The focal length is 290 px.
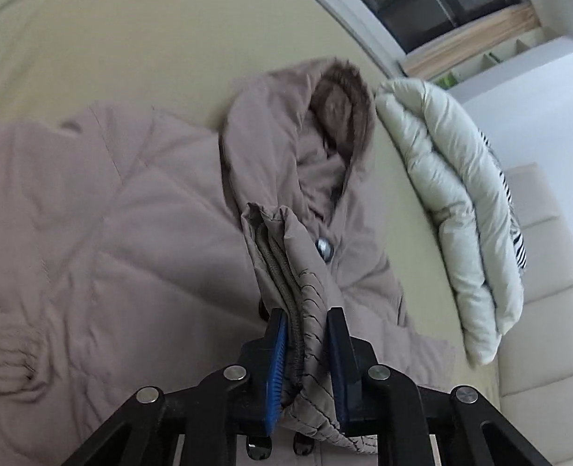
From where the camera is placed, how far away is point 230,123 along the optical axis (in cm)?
29.1

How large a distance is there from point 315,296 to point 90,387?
0.464 feet

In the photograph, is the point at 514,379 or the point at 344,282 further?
the point at 514,379

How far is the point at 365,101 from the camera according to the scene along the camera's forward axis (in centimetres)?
40.1

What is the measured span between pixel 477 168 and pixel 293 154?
2.175 ft

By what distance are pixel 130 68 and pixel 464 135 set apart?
841 millimetres

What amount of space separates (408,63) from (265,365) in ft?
9.993

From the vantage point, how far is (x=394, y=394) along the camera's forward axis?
6.0cm

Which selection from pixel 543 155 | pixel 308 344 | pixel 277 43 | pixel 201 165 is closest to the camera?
pixel 308 344

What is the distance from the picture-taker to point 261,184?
0.915 feet

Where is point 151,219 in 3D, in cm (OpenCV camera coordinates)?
(-9.9, -1.0, 19.5)

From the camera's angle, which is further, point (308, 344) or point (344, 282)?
point (344, 282)

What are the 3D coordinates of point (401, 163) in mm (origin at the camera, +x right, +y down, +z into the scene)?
(339, -209, 793)

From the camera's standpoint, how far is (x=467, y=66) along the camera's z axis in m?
2.027

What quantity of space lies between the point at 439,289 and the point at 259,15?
0.787m

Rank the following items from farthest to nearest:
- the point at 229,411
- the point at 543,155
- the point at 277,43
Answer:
1. the point at 543,155
2. the point at 277,43
3. the point at 229,411

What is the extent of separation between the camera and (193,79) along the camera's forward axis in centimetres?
29.8

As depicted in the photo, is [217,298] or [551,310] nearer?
[217,298]

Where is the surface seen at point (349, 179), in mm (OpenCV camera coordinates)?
(84, -72, 378)

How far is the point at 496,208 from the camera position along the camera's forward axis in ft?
2.191

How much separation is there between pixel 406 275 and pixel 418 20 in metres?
2.767

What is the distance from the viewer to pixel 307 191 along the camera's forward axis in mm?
348

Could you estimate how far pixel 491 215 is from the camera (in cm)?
67.8
